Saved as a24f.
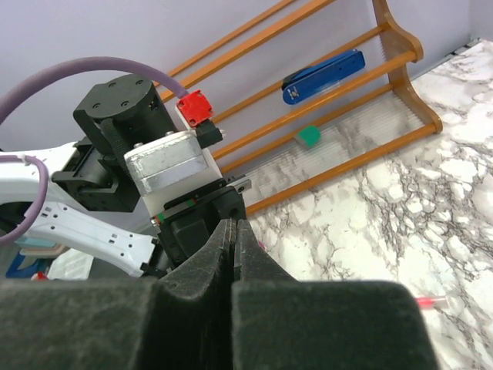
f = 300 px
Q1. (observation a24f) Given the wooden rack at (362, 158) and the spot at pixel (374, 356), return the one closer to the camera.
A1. the spot at pixel (374, 356)

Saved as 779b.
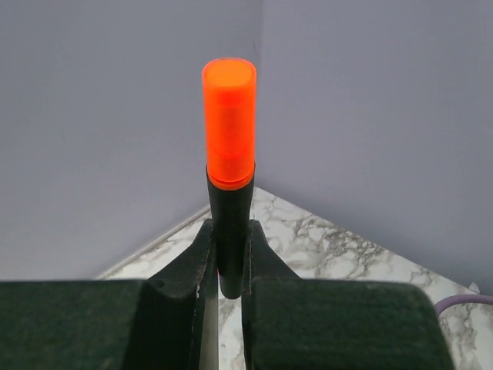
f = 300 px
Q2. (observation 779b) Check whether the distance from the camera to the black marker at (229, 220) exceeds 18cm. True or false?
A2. false

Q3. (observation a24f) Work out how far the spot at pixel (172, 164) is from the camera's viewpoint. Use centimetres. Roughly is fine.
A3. about 17cm

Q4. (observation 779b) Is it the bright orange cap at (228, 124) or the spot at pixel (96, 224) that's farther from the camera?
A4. the spot at pixel (96, 224)

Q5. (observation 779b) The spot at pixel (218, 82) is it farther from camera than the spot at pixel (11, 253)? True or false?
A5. false

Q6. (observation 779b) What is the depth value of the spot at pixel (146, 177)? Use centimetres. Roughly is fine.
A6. about 66cm

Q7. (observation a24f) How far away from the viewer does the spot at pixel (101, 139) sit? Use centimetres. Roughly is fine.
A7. about 26cm

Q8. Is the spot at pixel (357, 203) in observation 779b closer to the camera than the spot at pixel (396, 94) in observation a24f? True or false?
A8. false

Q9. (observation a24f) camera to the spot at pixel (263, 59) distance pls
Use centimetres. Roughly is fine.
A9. about 64cm

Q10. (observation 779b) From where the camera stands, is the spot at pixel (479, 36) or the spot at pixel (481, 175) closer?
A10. the spot at pixel (479, 36)

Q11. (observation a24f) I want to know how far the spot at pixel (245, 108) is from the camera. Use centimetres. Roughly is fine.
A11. about 67cm

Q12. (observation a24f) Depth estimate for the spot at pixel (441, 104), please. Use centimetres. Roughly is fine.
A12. about 60cm

